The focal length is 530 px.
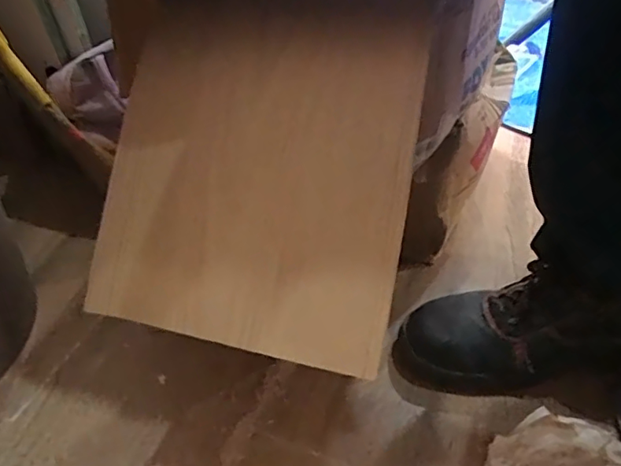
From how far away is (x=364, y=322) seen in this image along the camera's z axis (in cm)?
29.0

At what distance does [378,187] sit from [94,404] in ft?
1.161

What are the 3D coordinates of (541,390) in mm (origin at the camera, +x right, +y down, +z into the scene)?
(226, 155, 528)

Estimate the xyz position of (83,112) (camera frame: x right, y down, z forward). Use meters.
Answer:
(-0.327, -0.173, 0.742)

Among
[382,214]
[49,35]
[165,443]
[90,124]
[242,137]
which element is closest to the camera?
[382,214]

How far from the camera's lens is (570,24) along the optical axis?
41.0cm

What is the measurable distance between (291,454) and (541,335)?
252 millimetres

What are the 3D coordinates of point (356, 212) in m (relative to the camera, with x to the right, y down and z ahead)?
(0.027, -0.012, 0.309)

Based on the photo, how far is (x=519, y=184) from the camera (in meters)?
0.804

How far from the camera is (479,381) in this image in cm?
50.7

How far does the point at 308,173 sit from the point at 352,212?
0.121 feet

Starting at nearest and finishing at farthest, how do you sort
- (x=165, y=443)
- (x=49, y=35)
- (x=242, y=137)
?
(x=242, y=137) → (x=165, y=443) → (x=49, y=35)

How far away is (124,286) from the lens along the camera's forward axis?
1.112 feet

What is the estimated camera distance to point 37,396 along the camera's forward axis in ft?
1.602

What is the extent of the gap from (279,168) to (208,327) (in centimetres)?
10.8

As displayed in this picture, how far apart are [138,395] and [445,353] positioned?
0.968 feet

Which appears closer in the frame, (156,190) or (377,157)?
(377,157)

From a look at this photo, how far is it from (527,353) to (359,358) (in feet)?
0.906

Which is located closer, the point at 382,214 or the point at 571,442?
the point at 382,214

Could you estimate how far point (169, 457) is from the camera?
0.455 m

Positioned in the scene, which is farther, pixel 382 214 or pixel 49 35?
pixel 49 35

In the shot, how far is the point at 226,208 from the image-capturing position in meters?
0.337

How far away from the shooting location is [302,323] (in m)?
0.304
